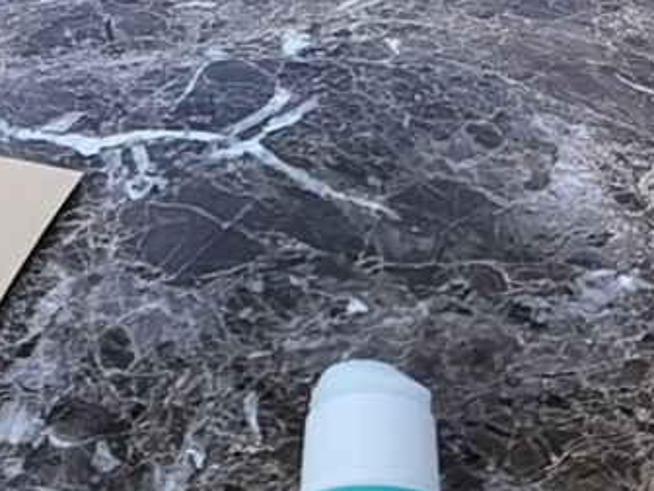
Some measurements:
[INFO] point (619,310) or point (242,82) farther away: point (242,82)
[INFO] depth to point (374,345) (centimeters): 13.3
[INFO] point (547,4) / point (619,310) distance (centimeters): 12.5
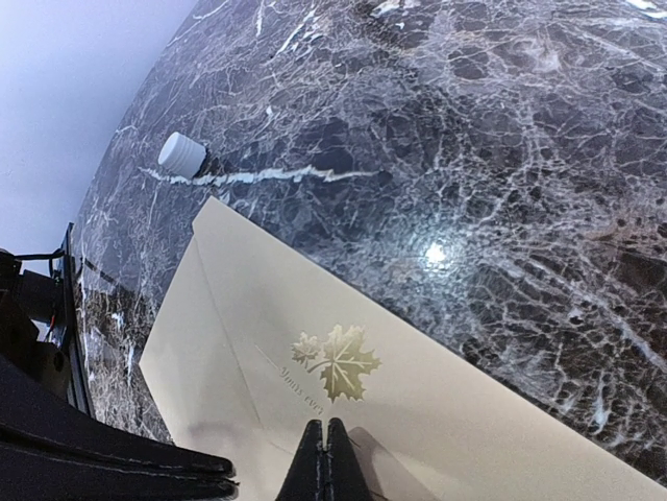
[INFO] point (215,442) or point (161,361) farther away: point (161,361)
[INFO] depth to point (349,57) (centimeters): 15.1
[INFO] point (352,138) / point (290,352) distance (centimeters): 8.2
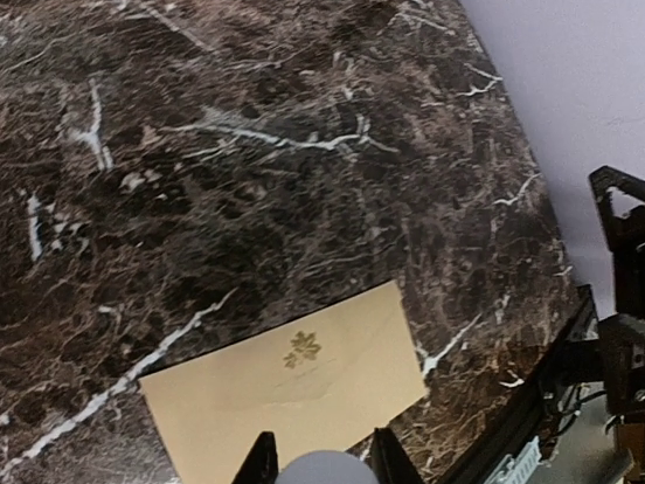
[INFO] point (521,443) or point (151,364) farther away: point (521,443)
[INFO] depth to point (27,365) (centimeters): 17.7
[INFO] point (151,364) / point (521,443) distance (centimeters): 44.0
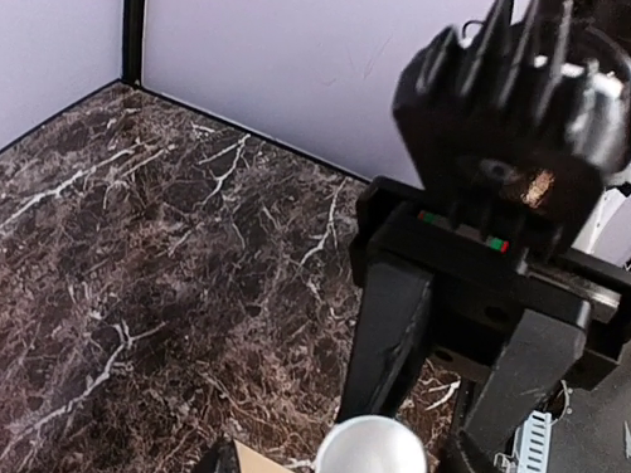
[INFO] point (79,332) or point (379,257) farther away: point (79,332)
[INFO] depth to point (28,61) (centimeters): 53.3
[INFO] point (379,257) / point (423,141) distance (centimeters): 5.6
